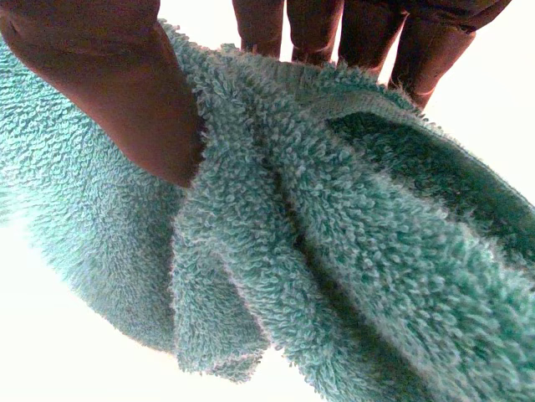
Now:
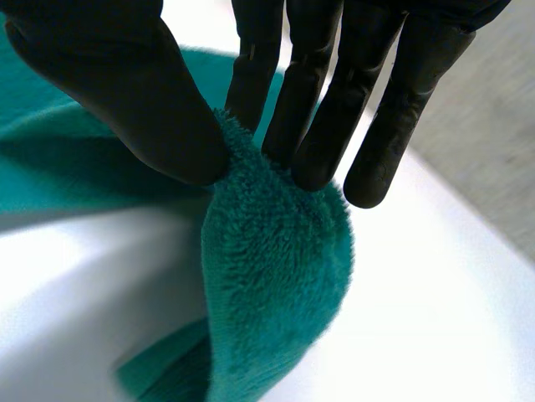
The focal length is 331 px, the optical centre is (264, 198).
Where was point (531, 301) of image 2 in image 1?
out of view
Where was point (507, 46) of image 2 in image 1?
out of view
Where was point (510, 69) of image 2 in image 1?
out of view
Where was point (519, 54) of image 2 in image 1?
out of view
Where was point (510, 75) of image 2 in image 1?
out of view
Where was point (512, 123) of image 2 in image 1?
out of view
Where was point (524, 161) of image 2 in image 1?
out of view
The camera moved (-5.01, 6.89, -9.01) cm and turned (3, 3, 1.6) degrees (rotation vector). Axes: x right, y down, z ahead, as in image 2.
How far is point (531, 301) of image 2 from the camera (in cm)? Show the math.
Match in image 1: out of view, so can't triangulate
Estimated depth ≈ 47.9 cm
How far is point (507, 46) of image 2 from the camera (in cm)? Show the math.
Match in image 1: out of view, so can't triangulate
Estimated depth ≈ 53.8 cm
